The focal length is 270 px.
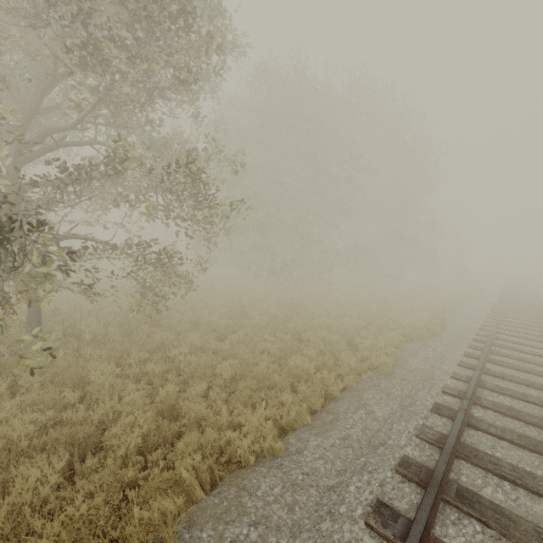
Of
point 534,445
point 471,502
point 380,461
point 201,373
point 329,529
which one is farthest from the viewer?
point 201,373

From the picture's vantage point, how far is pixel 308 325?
11.1 metres

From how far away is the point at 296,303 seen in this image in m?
14.7

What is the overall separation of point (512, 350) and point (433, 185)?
990 inches

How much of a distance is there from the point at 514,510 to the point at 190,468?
4.15 metres

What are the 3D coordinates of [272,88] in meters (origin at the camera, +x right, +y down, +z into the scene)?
(0.08, -12.03, 17.86)

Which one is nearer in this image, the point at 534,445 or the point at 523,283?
the point at 534,445

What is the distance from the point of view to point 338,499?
3.34m

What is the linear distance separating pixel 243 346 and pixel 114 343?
3.86 m

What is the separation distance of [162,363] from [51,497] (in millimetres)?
3463

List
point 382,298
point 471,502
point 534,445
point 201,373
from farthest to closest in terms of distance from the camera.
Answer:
1. point 382,298
2. point 201,373
3. point 534,445
4. point 471,502

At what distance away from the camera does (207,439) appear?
461 centimetres

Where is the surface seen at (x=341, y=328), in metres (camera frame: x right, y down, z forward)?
(2.77, 2.27, 10.75)

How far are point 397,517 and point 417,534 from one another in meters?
0.37

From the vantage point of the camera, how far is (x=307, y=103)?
19656mm

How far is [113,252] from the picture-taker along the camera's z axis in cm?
781

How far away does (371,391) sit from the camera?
6094 millimetres

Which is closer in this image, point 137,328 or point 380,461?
point 380,461

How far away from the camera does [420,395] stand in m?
5.79

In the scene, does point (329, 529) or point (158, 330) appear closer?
point (329, 529)

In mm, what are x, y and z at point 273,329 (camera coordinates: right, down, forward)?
(81, 2211, 10328)

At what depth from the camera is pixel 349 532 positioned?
2.91 m

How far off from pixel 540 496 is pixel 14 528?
6436 mm
